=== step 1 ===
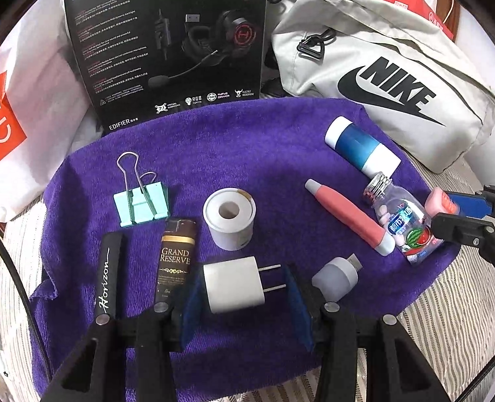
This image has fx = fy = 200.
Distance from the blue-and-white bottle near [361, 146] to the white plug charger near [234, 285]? About 6.2 inches.
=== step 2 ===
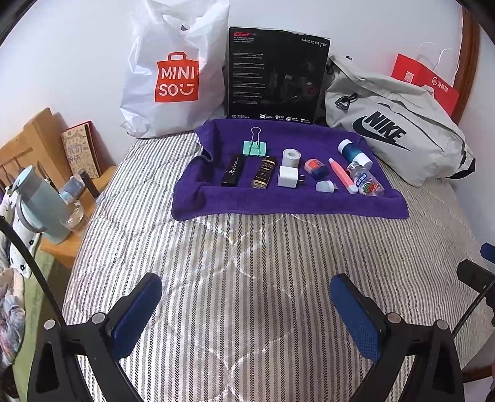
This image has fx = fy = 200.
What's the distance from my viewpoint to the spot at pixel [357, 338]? About 2.6 inches.
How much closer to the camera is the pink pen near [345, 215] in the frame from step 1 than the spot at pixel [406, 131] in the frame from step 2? 6.7 inches.
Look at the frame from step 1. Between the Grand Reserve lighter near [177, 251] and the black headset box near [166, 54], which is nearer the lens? The Grand Reserve lighter.
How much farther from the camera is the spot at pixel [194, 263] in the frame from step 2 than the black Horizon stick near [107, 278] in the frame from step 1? 5.1 inches.
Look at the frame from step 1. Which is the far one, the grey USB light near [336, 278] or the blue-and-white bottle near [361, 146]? The blue-and-white bottle.
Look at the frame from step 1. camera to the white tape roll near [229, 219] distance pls About 4.4 inches.
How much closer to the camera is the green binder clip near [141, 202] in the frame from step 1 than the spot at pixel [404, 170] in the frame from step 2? 8.5 inches.
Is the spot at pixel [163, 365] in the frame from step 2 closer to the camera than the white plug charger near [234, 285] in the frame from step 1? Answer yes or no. No.
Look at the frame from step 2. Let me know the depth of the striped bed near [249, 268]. About 9.1 inches.
